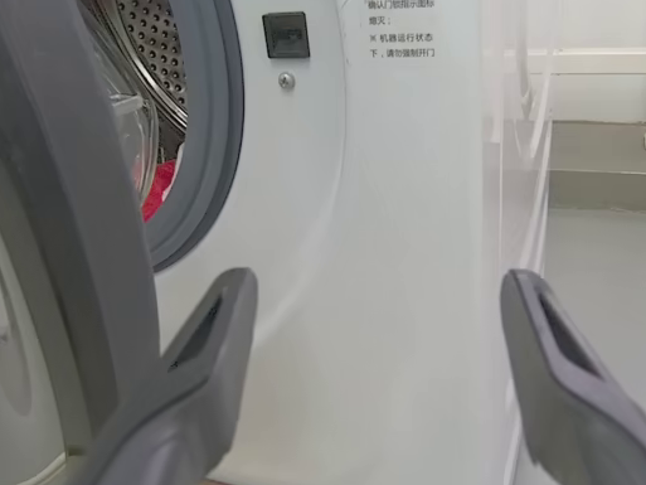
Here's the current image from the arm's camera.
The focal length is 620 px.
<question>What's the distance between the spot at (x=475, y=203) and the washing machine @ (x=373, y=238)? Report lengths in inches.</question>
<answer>2.2 in</answer>
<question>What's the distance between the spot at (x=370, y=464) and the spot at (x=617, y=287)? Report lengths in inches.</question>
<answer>21.7 in</answer>
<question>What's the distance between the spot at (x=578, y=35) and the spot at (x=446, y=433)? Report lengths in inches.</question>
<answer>32.4 in</answer>
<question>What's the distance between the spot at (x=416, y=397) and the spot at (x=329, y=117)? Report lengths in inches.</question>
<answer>6.3 in</answer>
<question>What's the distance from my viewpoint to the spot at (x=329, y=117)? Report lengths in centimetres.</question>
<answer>29.2 cm</answer>
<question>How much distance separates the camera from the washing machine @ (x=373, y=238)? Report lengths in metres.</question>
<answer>0.298 m</answer>
